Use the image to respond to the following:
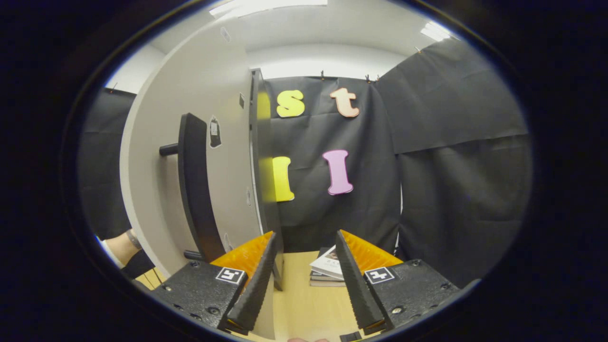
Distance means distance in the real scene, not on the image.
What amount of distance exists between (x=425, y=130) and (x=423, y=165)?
0.222 metres

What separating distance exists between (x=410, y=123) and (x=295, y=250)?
115.3 centimetres

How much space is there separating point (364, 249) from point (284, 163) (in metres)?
0.826

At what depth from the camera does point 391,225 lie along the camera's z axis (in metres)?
0.855

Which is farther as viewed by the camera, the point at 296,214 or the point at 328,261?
the point at 296,214

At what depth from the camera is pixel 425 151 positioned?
0.631 metres

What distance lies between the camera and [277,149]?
35.31 inches

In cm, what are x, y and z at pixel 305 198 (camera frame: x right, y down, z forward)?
(0.1, 16.3, 89.0)

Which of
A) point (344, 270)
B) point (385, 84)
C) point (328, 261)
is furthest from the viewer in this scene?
point (385, 84)

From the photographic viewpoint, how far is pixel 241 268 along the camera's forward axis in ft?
0.257

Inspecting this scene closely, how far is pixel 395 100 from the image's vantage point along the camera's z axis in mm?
735

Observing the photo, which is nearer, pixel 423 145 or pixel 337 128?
pixel 423 145

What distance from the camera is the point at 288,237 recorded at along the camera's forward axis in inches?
35.13

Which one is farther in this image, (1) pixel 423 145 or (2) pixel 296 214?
(2) pixel 296 214

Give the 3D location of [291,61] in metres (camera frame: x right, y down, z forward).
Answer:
(-0.111, -1.039, 0.902)

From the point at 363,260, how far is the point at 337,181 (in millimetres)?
790

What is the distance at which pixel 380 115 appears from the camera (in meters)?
0.860

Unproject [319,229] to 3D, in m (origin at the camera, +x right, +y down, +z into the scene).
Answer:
(0.090, 0.391, 0.892)

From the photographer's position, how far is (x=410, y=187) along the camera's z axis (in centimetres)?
76.3

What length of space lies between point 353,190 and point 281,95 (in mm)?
847

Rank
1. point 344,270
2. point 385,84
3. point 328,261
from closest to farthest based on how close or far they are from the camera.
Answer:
point 344,270, point 328,261, point 385,84

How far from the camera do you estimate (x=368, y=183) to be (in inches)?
34.13

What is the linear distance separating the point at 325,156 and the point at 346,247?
799mm
